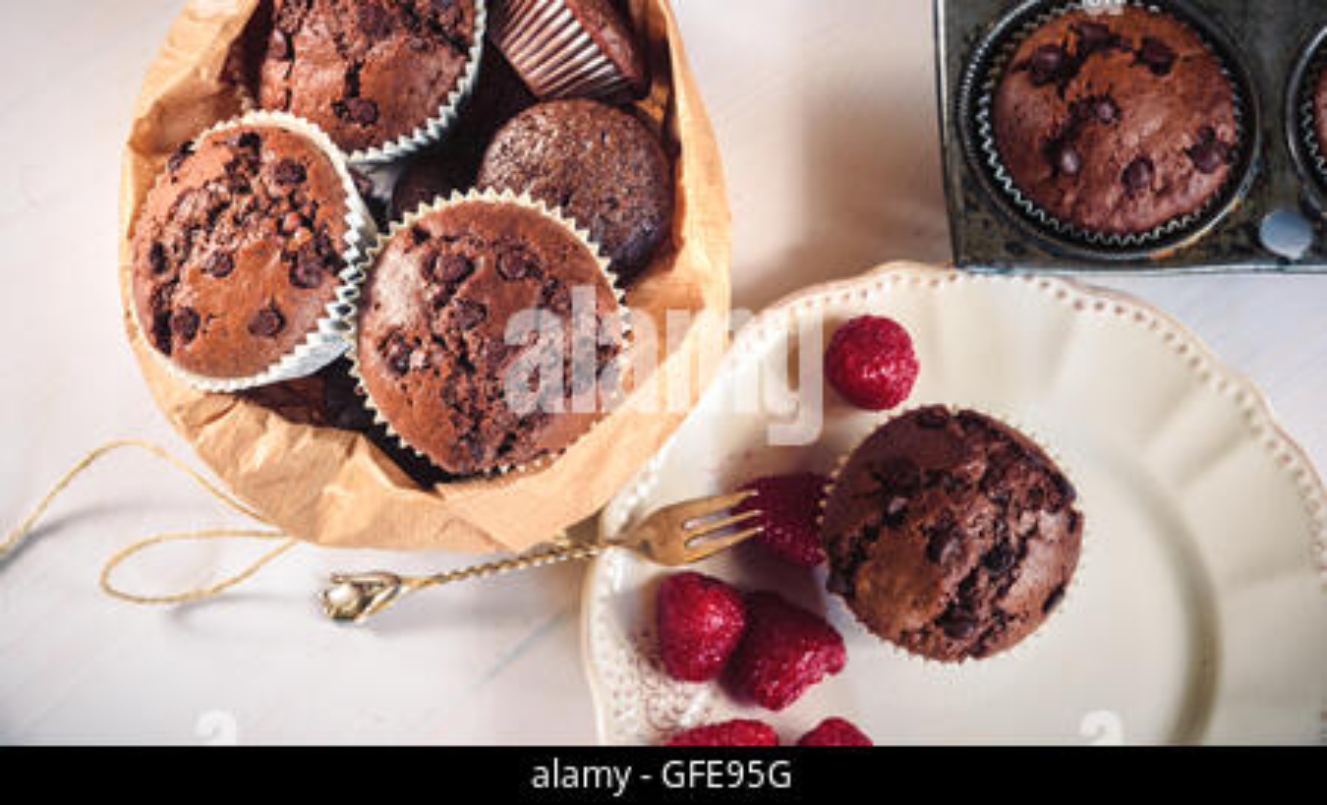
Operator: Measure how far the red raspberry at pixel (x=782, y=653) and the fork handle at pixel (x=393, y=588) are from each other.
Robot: 11.1 cm
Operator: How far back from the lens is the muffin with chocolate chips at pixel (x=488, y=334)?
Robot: 27.2 cm
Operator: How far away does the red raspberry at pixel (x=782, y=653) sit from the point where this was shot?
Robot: 30.7 cm
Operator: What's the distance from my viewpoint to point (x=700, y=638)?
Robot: 30.6 cm
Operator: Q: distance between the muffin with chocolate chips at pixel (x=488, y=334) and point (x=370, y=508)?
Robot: 5.3 cm
